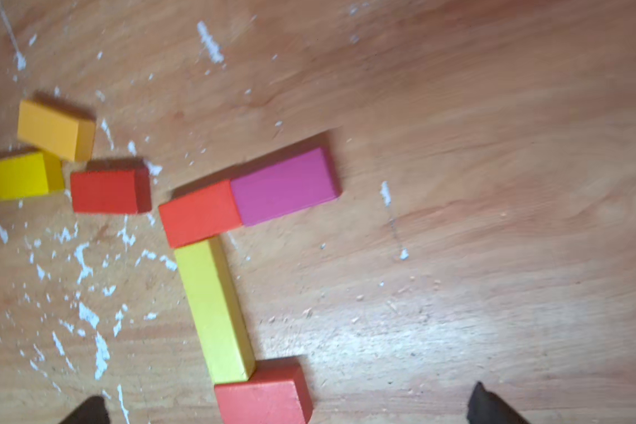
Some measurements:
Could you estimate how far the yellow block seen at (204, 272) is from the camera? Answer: around 0.245 m
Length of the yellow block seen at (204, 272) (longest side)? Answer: around 0.089 m
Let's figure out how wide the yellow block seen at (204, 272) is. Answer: around 0.033 m
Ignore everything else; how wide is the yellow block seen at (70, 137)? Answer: around 0.031 m
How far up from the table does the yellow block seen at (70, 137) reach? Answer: around 0.017 m
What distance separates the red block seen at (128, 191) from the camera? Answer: around 0.258 m
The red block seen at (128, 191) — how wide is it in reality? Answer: around 0.028 m
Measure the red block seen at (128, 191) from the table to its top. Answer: around 0.015 m
